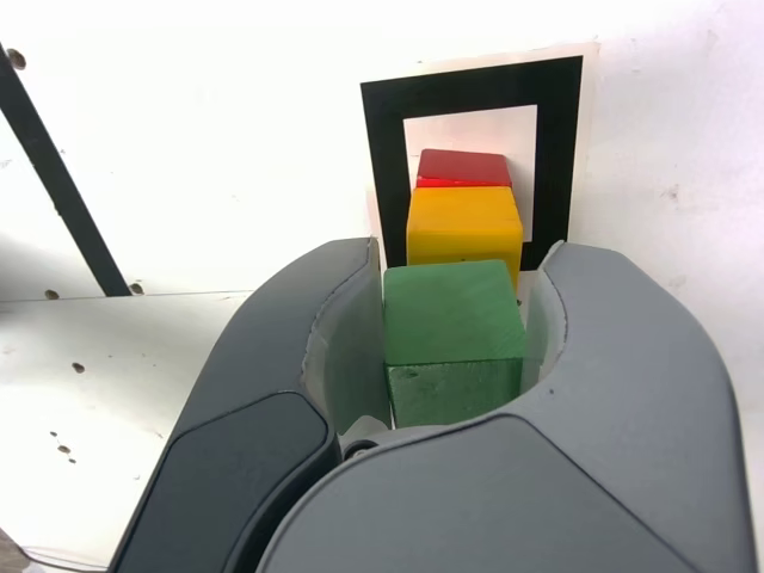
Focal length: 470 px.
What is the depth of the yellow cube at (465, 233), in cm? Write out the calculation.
True span ≈ 4.2 cm
Endpoints: (407, 227), (522, 240)
Span in pixels = sqrt((522 - 407)^2 + (240 - 227)^2) = 116 px
Depth = focal length * true span / span in pixels = 470 * 4.2 / 116 = 17.0 cm
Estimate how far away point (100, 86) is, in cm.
23.0
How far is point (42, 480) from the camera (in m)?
0.445
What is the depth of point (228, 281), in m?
0.286
